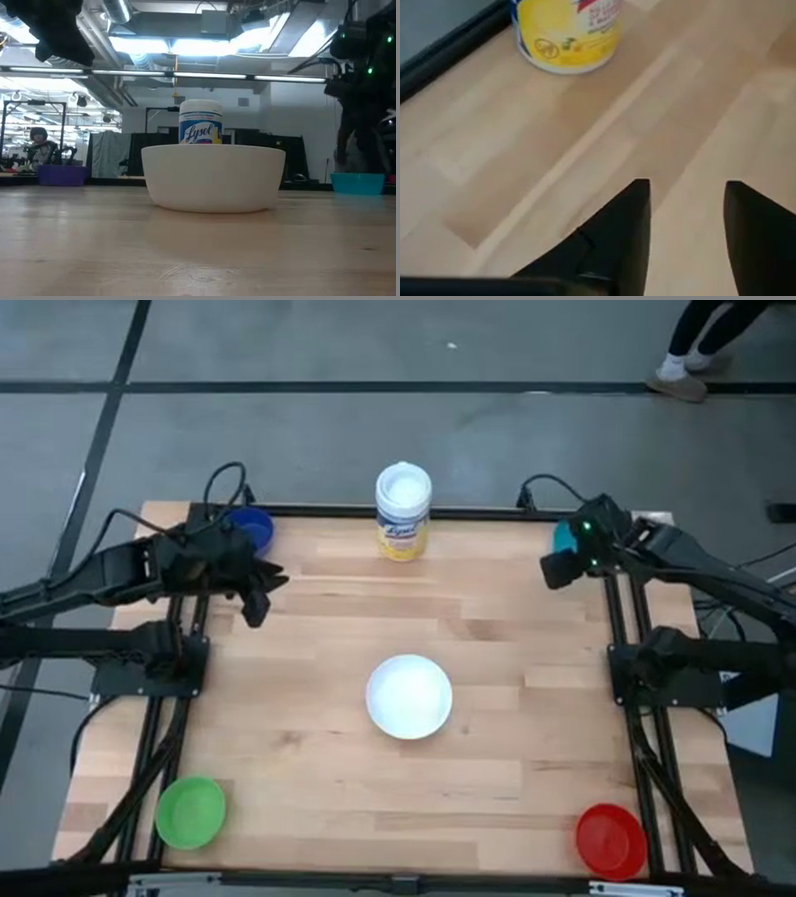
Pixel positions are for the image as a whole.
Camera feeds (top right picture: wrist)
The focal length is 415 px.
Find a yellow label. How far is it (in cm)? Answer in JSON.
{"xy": [550, 23], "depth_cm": 35.8}
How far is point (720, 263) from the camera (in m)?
0.33
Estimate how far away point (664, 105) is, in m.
0.41
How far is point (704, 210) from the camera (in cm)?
35.7
